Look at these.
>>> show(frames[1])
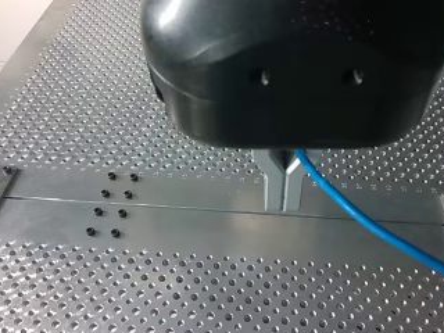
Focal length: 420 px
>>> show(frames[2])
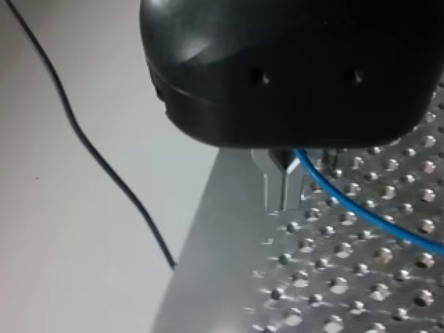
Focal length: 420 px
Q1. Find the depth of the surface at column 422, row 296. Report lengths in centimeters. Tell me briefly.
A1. 19.9 centimeters, roughly.

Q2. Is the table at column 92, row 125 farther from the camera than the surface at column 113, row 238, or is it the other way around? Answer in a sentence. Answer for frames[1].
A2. I think the table at column 92, row 125.

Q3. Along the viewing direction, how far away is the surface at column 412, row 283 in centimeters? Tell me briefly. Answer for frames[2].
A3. Looks like 20.3 centimeters.

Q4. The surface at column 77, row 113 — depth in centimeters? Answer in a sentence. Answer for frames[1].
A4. It's 68.0 centimeters away.

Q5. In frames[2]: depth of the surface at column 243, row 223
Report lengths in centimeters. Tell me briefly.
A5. Somewhere near 25.0 centimeters.

